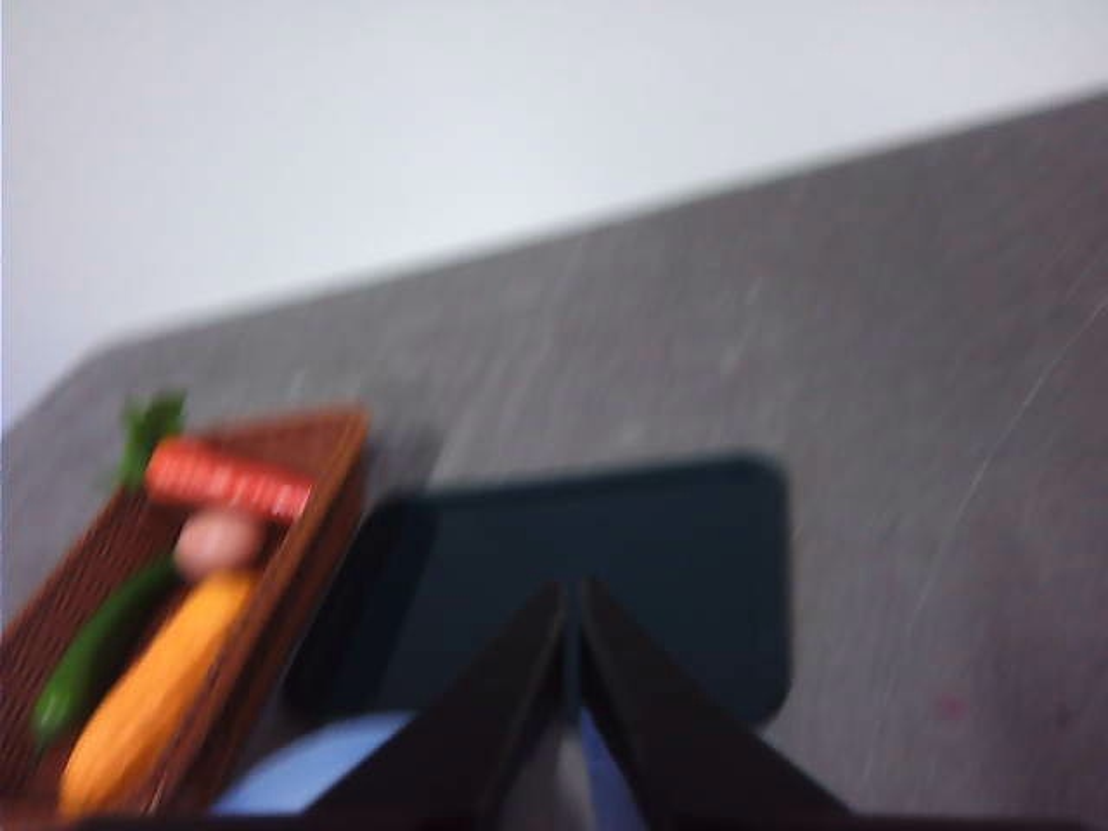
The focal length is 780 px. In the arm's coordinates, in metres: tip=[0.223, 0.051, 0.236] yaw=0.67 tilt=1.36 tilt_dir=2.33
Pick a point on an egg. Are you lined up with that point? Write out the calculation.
Egg: at (220, 537)
Going straight down, the gripper lands: below the image
Gap right in the image ≈ -0.291 m
Gap up in the image ≈ 0.270 m
Image right, in the arm's axes = (cos(yaw), sin(yaw)) = (cos(0.67), sin(0.67)) = (0.784, 0.621)
Image up, in the arm's axes = (-sin(yaw), cos(yaw)) = (-0.621, 0.784)
Move = gap right × image right + gap up × image up = -0.291 × (0.784, 0.621) + 0.270 × (-0.621, 0.784) = (-0.396, 0.031) m
Target = tip + move = (0.223, 0.051) + (-0.396, 0.031) = (-0.173, 0.082) m
Length of the move = √((-0.396)² + 0.031²) = 0.397 m
Lined up (within 0.02 m)? 0.397 ≥ 0.02, so no
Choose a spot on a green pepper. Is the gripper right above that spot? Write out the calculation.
Green pepper: at (90, 665)
Going straight down, the gripper lands: below the image
Gap right in the image ≈ -0.350 m
Gap up in the image ≈ 0.196 m
Image right, in the arm's axes = (cos(yaw), sin(yaw)) = (cos(0.67), sin(0.67)) = (0.784, 0.621)
Image up, in the arm's axes = (-sin(yaw), cos(yaw)) = (-0.621, 0.784)
Move = gap right × image right + gap up × image up = -0.350 × (0.784, 0.621) + 0.196 × (-0.621, 0.784) = (-0.396, -0.064) m
Target = tip + move = (0.223, 0.051) + (-0.396, -0.064) = (-0.173, -0.013) m
Length of the move = √((-0.396)² + (-0.064)²) = 0.401 m
Lined up (within 0.02 m)? 0.401 ≥ 0.02, so no
